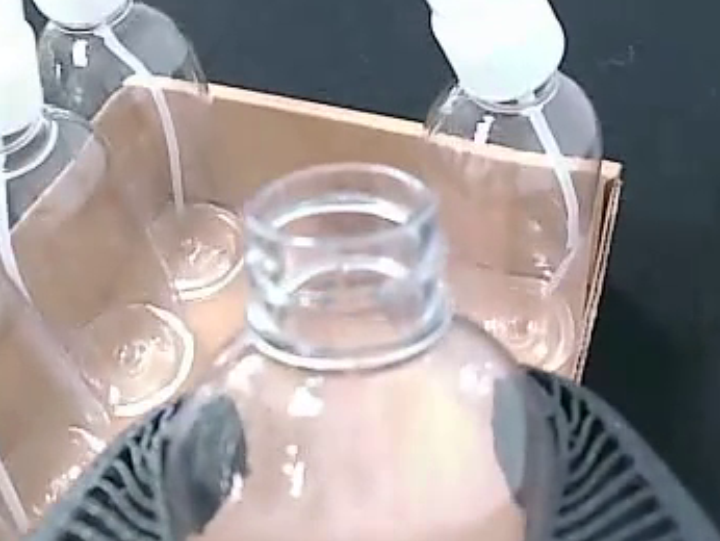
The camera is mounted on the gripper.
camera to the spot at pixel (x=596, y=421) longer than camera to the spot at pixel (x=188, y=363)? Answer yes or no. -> No
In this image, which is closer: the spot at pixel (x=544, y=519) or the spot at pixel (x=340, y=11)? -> The spot at pixel (x=544, y=519)
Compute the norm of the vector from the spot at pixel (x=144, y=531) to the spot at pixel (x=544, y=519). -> 0.041 m
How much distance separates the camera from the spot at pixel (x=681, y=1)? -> 0.346 m
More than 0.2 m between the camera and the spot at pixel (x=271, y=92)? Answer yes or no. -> Yes
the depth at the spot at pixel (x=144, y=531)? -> 0.099 m
